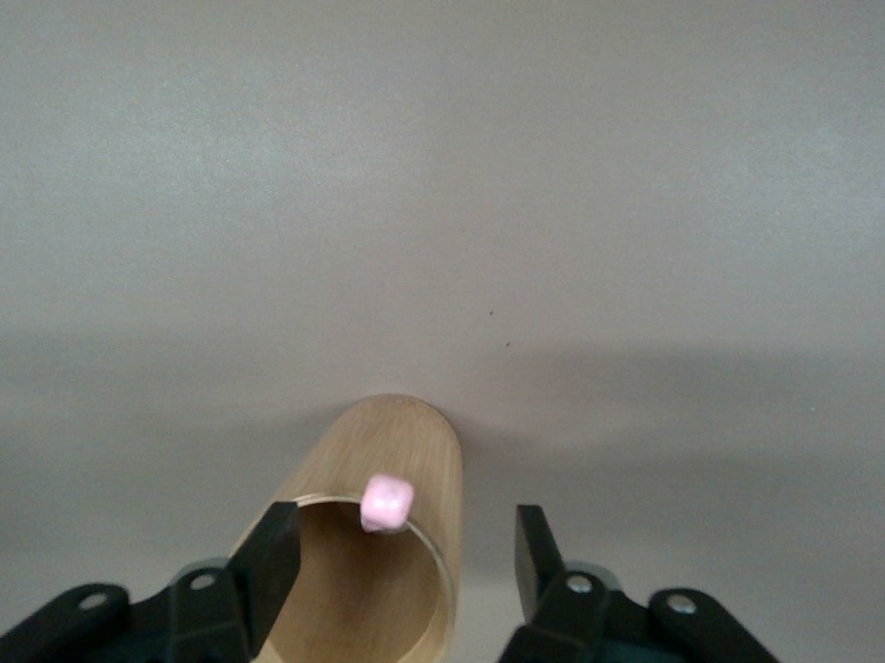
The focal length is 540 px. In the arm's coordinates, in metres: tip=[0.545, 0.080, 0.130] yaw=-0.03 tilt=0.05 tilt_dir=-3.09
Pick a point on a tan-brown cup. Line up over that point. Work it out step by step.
Tan-brown cup: at (374, 597)
Where the gripper would land: (417, 495)
Offset right in the picture ≈ -0.024 m
Offset up in the picture ≈ -0.066 m
Picture right, in the arm's axes = (cos(yaw), sin(yaw)) = (cos(-0.03), sin(-0.03)) = (1.000, -0.030)
Picture up, in the arm's axes = (-sin(yaw), cos(yaw)) = (0.030, 1.000)
Move = offset right × picture right + offset up × picture up = -0.024 × (1.000, -0.030) + (-0.066) × (0.030, 1.000) = (-0.026, -0.065) m
New position = tip + move = (0.545, 0.080) + (-0.026, -0.065) = (0.519, 0.015) m
Distance to move = √((-0.026)² + (-0.065)²) = 0.070 m
Already lined up (within 0.02 m)? 0.070 ≥ 0.02, so no
